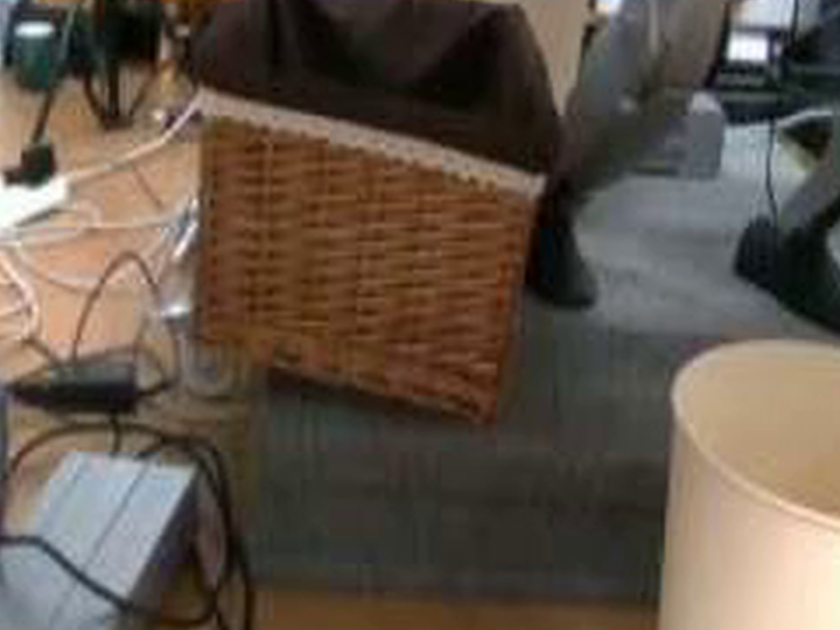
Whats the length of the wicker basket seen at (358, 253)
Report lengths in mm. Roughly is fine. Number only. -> 286
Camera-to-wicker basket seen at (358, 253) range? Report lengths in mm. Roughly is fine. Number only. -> 1019
